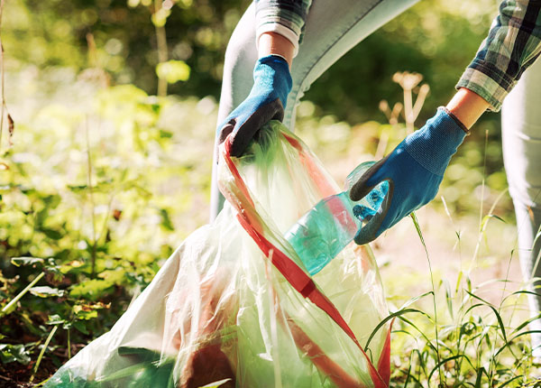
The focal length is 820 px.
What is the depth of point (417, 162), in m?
1.084
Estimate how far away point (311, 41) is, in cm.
129.3
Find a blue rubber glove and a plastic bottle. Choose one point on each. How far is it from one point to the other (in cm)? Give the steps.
Blue rubber glove: at (408, 174), depth ≈ 107.7 cm
Plastic bottle: at (334, 223), depth ≈ 109.6 cm
Difference in the image plane ≈ 11.5 cm
Depth difference = 109.6 - 107.7 = 1.9 cm
Total distance = sqrt(difference in the image plane^2 + depth difference^2) = sqrt(11.5^2 + 1.9^2) = 11.7 cm
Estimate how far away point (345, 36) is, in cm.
130.0
